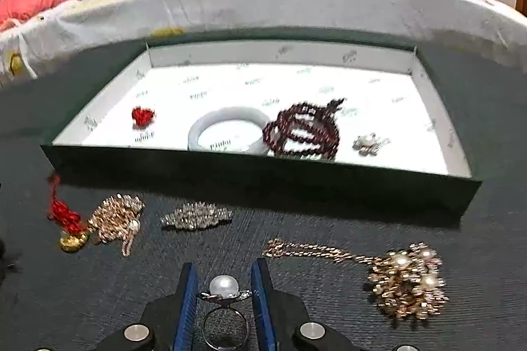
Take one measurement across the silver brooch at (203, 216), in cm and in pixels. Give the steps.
Actual size ≈ 4.4 cm
Edge pixels: (162, 216), (232, 216)
Size in pixels = 232 - 162 = 70 px
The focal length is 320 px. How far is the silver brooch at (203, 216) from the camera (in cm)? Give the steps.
Depth = focal length × actual size / size in pixels = 320 × 4.4 / 70 = 20.1 cm
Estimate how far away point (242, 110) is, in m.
0.26
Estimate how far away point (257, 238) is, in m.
0.18
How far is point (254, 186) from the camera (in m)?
0.20
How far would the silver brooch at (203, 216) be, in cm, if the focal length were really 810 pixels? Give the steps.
Depth = focal length × actual size / size in pixels = 810 × 4.4 / 70 = 50.9 cm
